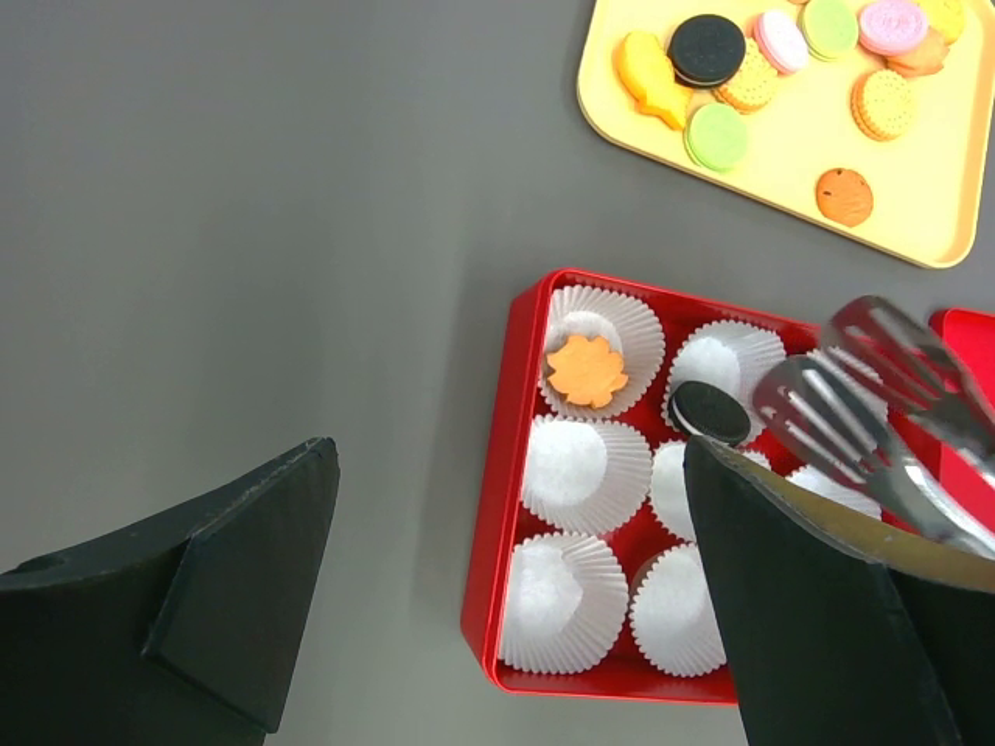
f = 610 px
To turn away from the green cookie near (717,139), should the wrist camera pan right or left? Answer: left
A puck slides from the yellow tray near (924,177) horizontally toward the right border of the image. Will it go over the image's central vertical line? Answer: no
Drag the yellow tray near (924,177) horizontally toward the nearest side edge of the frame. Which of its sides is at the front, left or right? Answer: right
Suppose the image were accidentally flipped top-to-bottom. On which side of centre would the green cookie near (717,139) then be, right or left? Answer: right
If the black cookie near (706,50) switched sides relative to the gripper, would it end up on the camera's right? Answer: no
